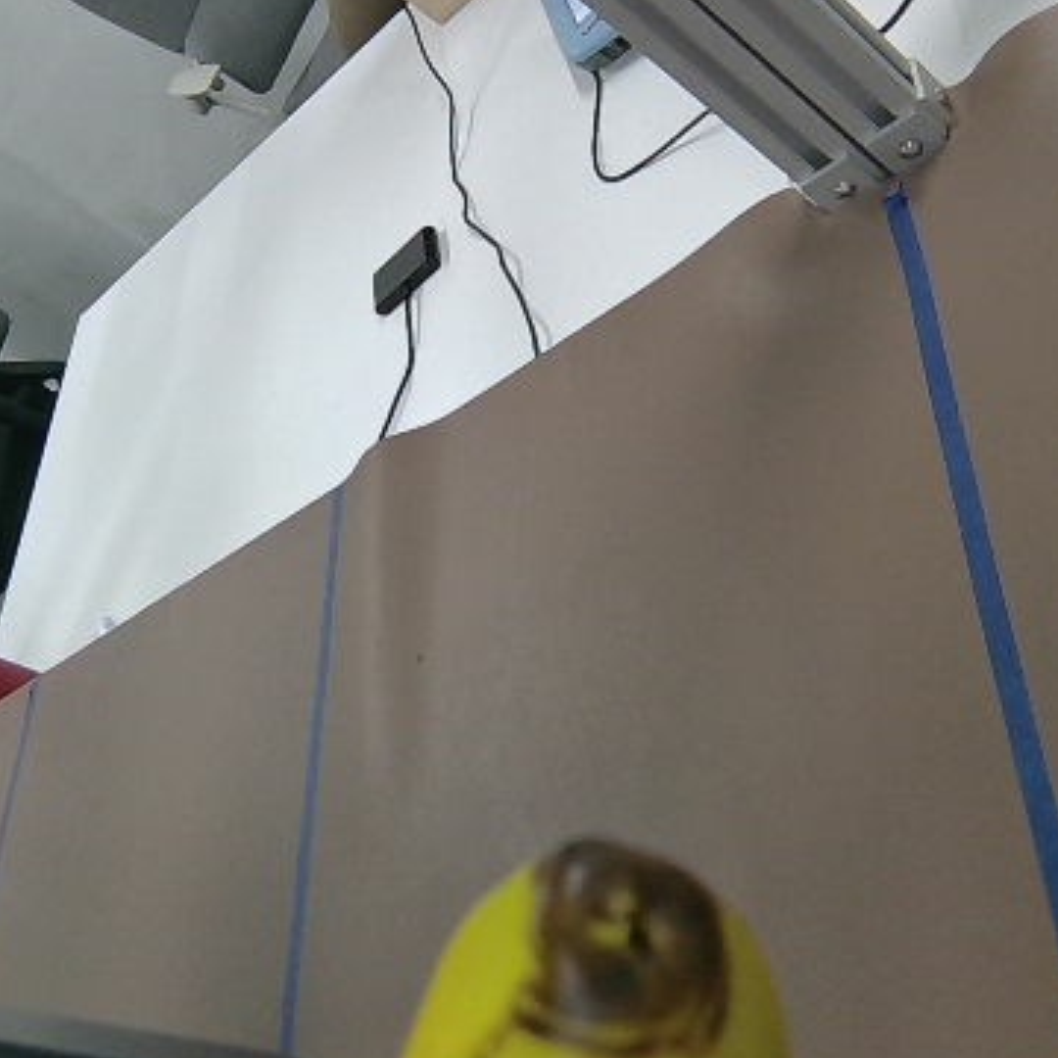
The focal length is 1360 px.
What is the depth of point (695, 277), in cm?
67.2
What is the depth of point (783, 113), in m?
0.56
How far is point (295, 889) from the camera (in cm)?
71.4
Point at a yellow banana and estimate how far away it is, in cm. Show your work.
Position in the image: (601, 1009)
Endpoints: (427, 991), (774, 991)
Apparent size = 774 - 427 = 347 px
Actual size ≈ 3.8 cm
Distance = focal length · actual size / apparent size = 1360 · 3.8 / 347 = 14.9 cm
